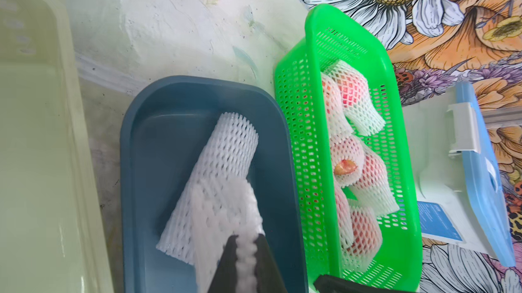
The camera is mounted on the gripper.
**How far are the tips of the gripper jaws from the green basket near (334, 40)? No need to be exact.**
32 centimetres

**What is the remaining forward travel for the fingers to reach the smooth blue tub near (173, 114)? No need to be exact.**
14 centimetres

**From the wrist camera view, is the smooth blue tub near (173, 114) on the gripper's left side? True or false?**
true

